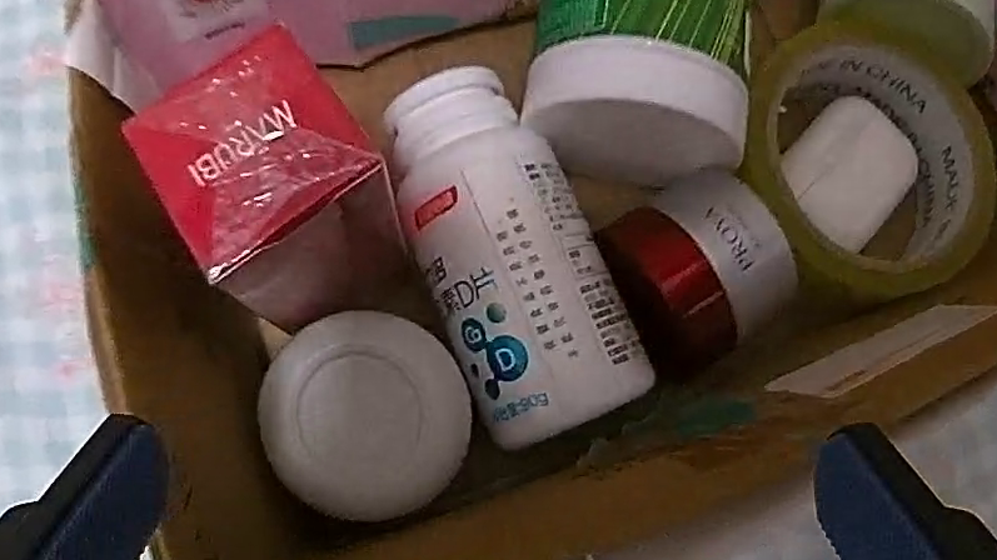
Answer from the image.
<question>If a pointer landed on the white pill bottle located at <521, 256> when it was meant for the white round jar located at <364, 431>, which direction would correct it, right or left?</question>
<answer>Left</answer>
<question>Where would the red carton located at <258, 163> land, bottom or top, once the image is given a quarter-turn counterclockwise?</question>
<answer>Bottom</answer>
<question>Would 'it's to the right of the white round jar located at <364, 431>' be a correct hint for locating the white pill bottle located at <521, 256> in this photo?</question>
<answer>Yes</answer>
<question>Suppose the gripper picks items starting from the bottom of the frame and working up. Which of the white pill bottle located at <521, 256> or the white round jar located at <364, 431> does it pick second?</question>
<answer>The white pill bottle</answer>
